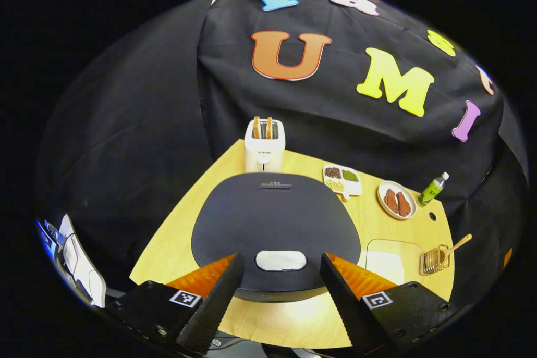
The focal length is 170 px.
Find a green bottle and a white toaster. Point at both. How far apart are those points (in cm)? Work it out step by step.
Green bottle: at (425, 198), depth ~ 50.1 cm
White toaster: at (265, 150), depth ~ 40.7 cm
Difference across the image ~ 63.0 cm
Depth difference = 50.1 - 40.7 = 9.4 cm
Straight-line distance = sqrt(difference across the image**2 + depth difference**2) = sqrt(63.0**2 + 9.4**2) = 63.7 cm
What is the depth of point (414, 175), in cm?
69.7
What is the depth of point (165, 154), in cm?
57.4
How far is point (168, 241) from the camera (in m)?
0.320
